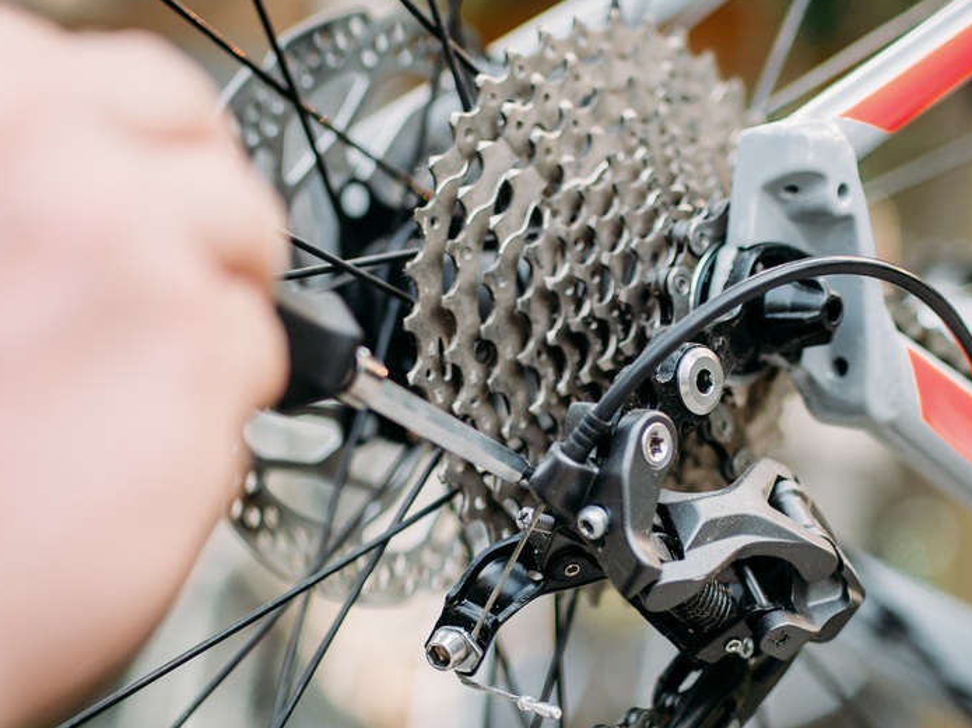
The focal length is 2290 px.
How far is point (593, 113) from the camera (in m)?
0.574
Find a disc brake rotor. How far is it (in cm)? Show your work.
Location: (337, 218)
Endpoints: (332, 587), (343, 11)
Size in pixels = √((343 - 332)² + (587 - 11)²) = 576 px
Physical size ≈ 15.6 cm
Depth = focal length · physical size / size in pixels = 2290 · 15.6 / 576 = 62.0 cm
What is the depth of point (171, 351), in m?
0.354
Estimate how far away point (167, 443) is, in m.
0.349
